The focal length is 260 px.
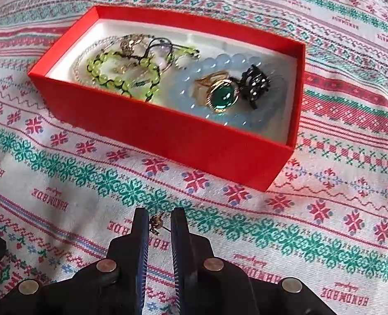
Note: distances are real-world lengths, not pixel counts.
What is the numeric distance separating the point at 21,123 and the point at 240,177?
18.1 cm

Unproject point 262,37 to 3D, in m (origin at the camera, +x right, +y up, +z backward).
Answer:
(0.052, 0.085, -0.165)

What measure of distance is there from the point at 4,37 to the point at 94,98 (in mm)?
267

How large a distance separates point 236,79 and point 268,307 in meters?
0.129

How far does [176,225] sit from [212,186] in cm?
6.7

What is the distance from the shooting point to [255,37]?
0.167 metres

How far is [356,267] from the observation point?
0.437ft

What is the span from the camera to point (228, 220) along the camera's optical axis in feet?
0.498

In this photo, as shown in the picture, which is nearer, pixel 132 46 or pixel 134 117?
pixel 134 117

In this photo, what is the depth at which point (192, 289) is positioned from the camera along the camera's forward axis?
0.071 metres

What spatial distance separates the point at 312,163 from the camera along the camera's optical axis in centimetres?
17.4

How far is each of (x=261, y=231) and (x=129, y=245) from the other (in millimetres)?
89

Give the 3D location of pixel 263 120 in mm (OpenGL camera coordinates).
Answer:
(41, 21, -145)

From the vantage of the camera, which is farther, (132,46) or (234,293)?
(132,46)

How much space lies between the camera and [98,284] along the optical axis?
64 mm

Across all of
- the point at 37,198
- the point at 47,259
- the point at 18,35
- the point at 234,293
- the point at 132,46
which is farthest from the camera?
the point at 18,35

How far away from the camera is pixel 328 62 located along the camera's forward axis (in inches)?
8.37

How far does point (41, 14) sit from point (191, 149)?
11.82 inches

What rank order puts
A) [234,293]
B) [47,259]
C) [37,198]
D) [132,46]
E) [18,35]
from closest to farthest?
[234,293] < [47,259] < [37,198] < [132,46] < [18,35]

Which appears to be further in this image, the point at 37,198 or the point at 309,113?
the point at 309,113

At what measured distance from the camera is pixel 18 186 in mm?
159

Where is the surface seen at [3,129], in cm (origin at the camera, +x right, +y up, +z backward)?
(-16.5, 2.4, -17.6)

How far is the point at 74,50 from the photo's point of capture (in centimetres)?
17.7
